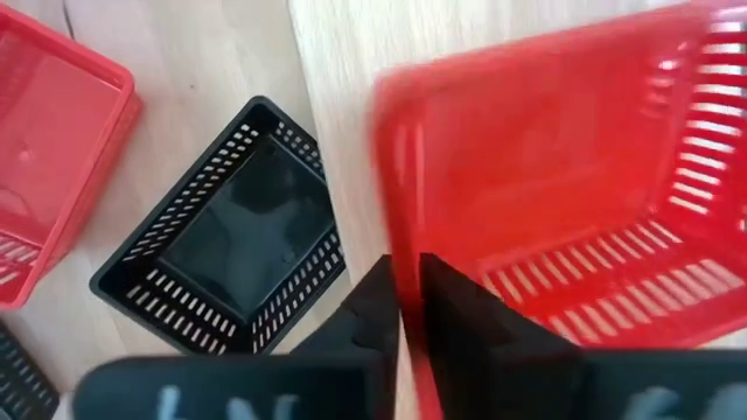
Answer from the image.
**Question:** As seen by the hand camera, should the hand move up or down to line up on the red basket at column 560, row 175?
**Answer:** up

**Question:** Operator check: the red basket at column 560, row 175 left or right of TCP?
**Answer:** right

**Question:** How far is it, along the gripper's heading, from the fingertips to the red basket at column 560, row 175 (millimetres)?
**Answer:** 71 mm

